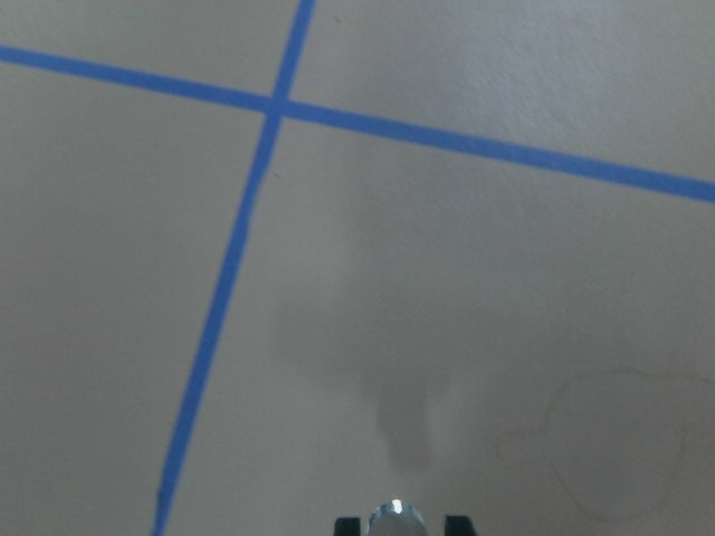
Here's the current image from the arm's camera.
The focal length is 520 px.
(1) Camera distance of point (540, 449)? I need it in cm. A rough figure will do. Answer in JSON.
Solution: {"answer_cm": 25}
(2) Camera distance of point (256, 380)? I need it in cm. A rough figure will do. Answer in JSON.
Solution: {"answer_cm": 27}
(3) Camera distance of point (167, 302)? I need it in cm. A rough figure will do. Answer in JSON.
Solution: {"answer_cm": 28}
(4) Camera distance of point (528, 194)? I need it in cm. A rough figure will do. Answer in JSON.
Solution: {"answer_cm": 27}
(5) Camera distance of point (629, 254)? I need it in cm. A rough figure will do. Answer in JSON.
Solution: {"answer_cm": 25}
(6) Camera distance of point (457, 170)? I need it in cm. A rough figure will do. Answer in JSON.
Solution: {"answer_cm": 27}
